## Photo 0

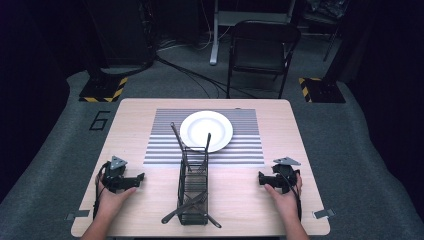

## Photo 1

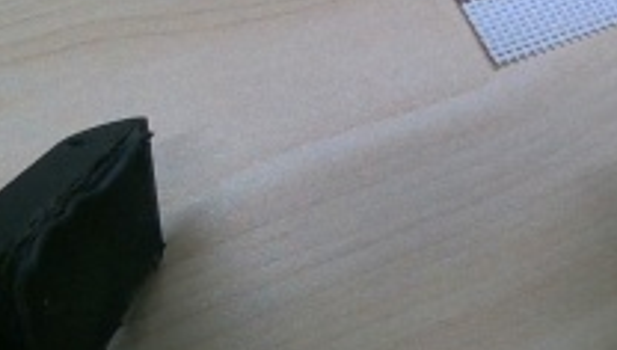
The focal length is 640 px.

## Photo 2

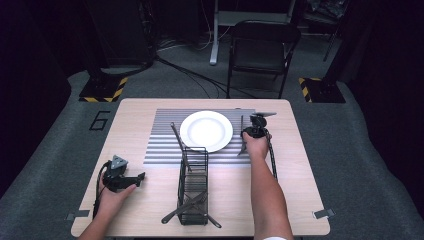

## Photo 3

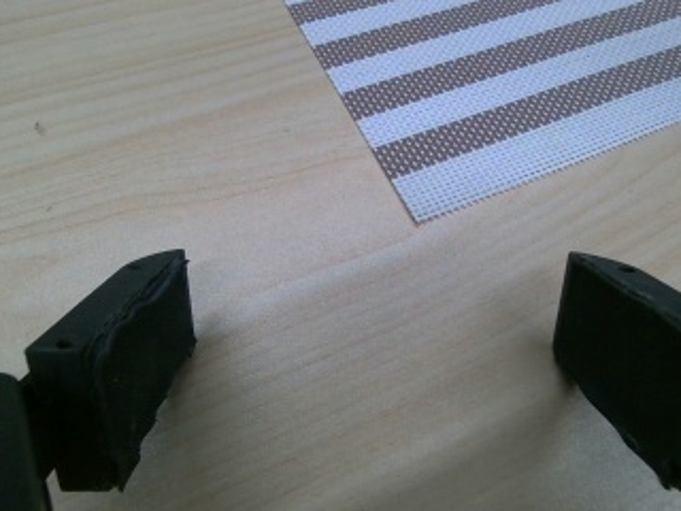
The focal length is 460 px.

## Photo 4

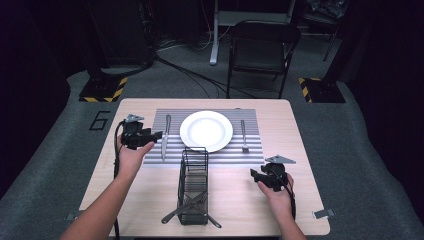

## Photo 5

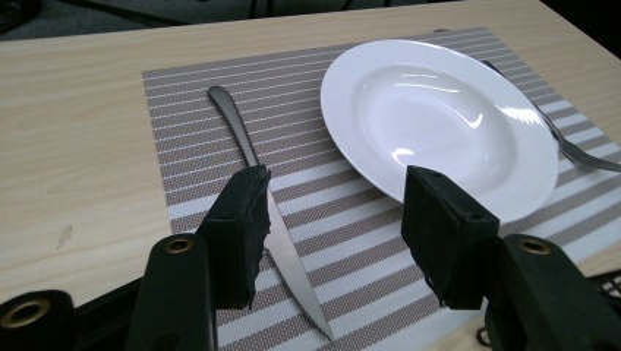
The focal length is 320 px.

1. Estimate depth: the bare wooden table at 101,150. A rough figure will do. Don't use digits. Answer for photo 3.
twelve centimetres
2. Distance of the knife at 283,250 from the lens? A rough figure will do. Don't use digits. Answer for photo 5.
twenty-two centimetres
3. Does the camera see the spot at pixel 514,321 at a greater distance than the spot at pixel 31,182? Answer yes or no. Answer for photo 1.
yes
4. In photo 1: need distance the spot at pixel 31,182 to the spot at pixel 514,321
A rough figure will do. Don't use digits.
seven centimetres
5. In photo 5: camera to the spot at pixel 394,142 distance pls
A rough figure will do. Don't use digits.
twenty-eight centimetres
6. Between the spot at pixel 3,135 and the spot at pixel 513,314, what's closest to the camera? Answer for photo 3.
the spot at pixel 513,314
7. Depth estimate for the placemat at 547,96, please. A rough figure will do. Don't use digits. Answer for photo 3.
fourteen centimetres
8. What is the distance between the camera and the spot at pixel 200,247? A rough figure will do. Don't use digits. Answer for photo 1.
ten centimetres
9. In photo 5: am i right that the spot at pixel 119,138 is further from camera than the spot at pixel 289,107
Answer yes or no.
no
